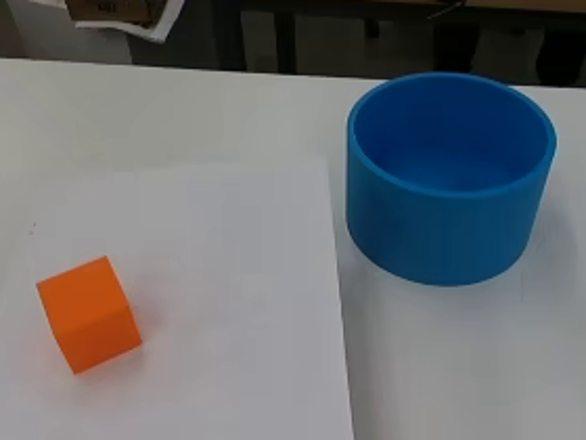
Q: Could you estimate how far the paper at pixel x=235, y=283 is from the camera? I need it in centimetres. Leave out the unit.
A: 40.5
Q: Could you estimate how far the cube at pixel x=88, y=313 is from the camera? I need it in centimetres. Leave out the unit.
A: 34.4
